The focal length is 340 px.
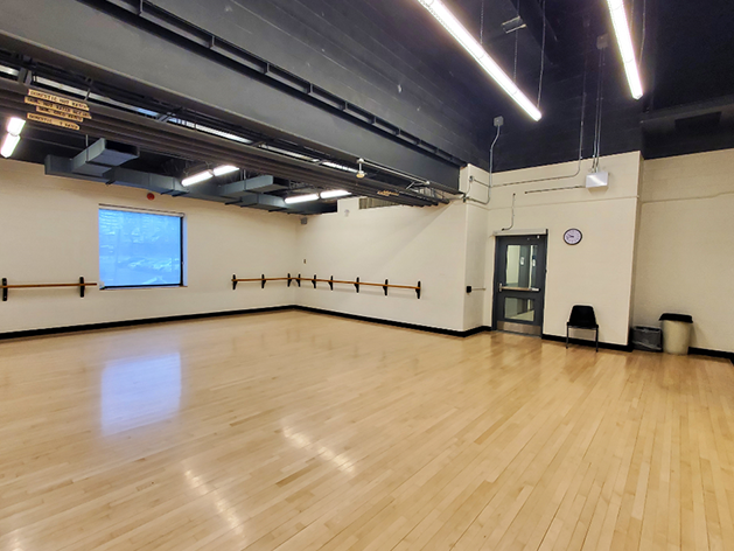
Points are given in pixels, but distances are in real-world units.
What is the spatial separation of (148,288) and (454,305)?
6.62 meters

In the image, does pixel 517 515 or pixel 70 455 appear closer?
pixel 517 515

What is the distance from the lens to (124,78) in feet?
7.46

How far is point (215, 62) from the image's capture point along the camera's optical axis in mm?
2707

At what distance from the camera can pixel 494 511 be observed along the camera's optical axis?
6.66 ft

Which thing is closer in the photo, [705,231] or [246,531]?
[246,531]

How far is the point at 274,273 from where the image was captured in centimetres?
978

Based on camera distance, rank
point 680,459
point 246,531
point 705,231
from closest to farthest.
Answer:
point 246,531, point 680,459, point 705,231

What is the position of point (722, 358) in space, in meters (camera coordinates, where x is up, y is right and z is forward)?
(-1.35, 5.75, 5.64)

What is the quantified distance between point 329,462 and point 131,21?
11.1 ft

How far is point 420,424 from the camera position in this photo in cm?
312

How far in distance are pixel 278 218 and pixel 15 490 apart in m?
8.22

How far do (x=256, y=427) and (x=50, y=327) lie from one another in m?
5.84

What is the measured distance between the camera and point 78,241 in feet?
21.0

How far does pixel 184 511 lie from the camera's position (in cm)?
194

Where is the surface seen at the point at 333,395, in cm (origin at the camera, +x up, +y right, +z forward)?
(-132, -38, 375)

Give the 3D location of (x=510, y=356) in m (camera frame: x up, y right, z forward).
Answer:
(-1.29, 2.28, 5.47)

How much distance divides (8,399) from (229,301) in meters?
5.49

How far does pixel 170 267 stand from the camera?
790cm

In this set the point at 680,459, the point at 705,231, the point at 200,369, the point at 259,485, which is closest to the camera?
the point at 259,485

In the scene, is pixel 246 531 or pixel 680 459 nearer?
pixel 246 531

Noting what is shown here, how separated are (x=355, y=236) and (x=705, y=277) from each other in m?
6.65

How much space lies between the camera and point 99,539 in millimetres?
1704
